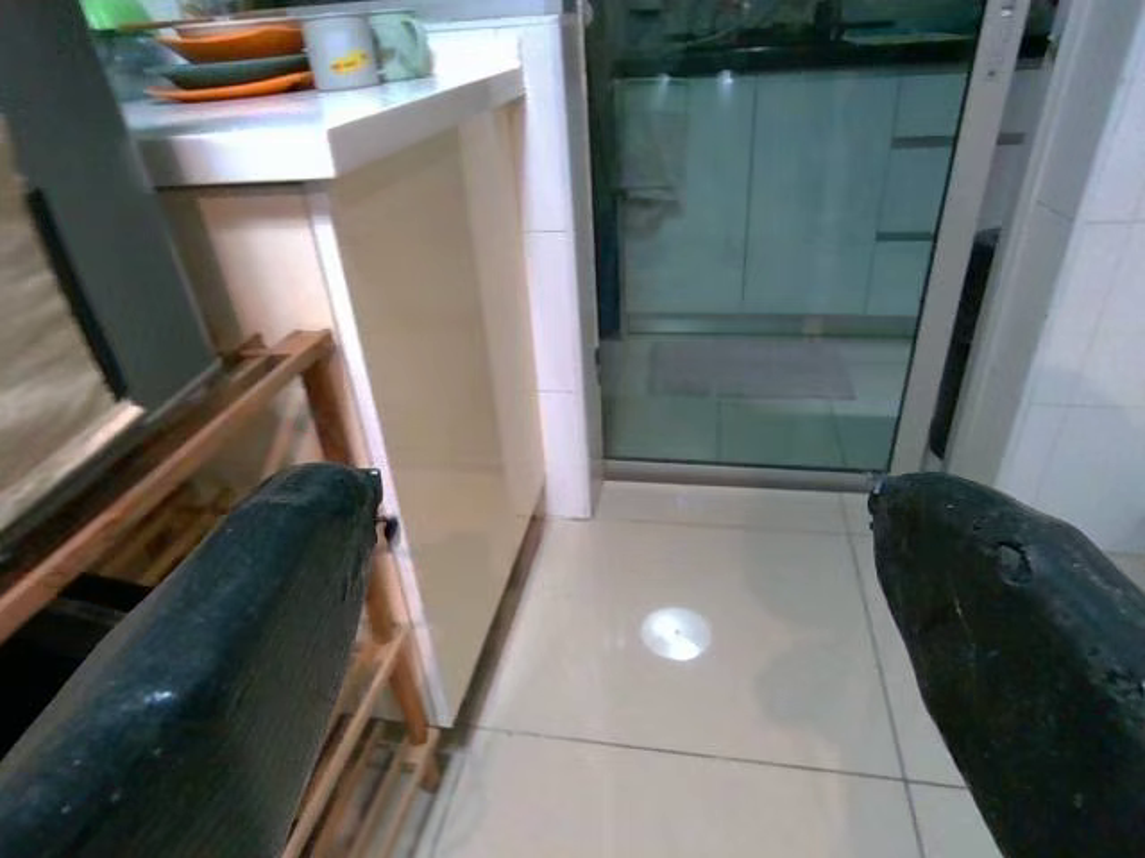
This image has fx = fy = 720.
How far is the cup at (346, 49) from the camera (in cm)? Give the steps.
True size: about 7.3 cm
Edge pixels: (309, 56), (372, 46)
Size in pixels = sqrt((372 - 309)^2 + (56 - 46)^2) = 64 px
Depth = focal length * true size / size in pixels = 720 * 7.3 / 64 = 82.1 cm
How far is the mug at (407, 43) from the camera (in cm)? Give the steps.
True size: about 6.2 cm
Edge pixels: (378, 49), (427, 39)
Size in pixels = sqrt((427 - 378)^2 + (49 - 39)^2) = 50 px
Depth = focal length * true size / size in pixels = 720 * 6.2 / 50 = 89.3 cm
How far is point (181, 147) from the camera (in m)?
0.54
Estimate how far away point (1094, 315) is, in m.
0.92
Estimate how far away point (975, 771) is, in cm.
7.7
